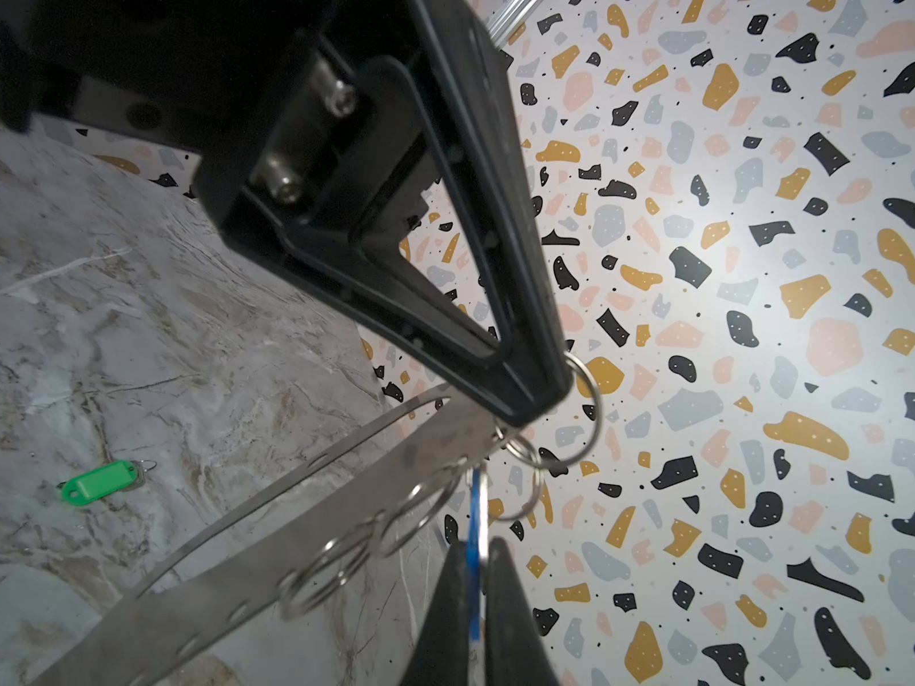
The side offset from the fingertips to the green key tag at (118, 475) works out to 0.300 m to the left.
